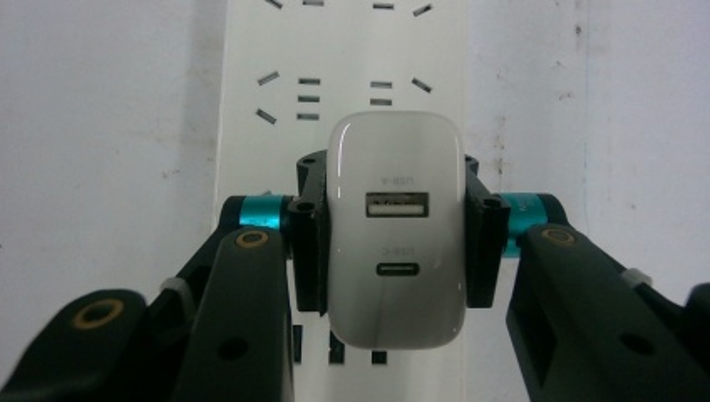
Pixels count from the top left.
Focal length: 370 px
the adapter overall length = 5.9 centimeters
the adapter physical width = 3.3 centimeters
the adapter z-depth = 9.0 centimeters
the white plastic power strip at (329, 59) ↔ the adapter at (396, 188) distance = 6.3 centimeters
